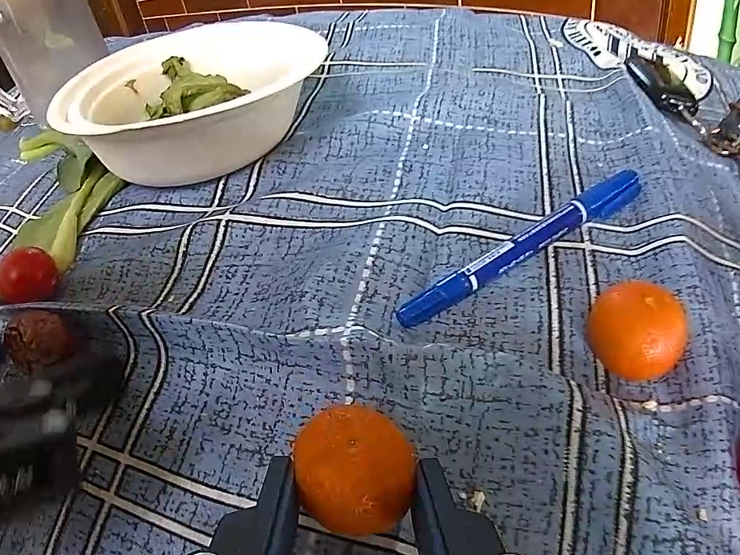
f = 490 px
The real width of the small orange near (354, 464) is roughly 1.1 in.
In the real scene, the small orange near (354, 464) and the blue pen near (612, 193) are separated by 6.5 in, point to point.
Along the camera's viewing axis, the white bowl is 9.6 in out.
